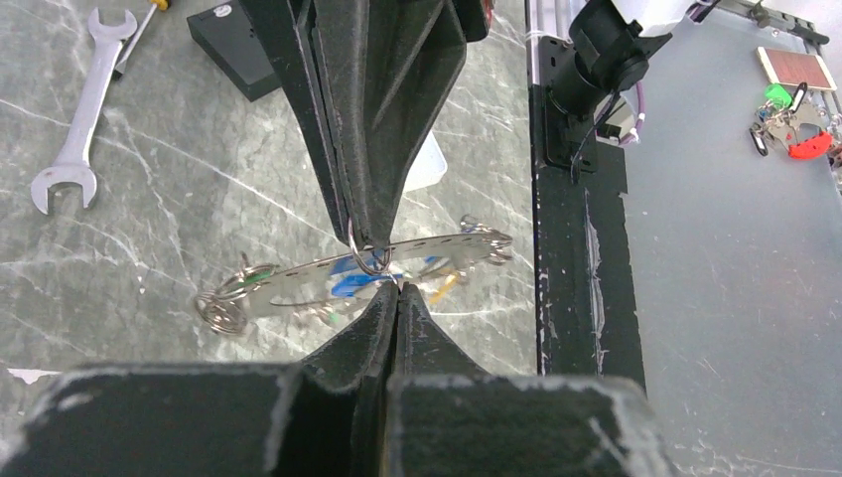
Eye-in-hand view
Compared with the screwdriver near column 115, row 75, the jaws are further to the right in the image.
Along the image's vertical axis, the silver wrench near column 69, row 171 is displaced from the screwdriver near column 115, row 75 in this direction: down.
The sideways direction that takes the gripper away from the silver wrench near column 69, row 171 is right.
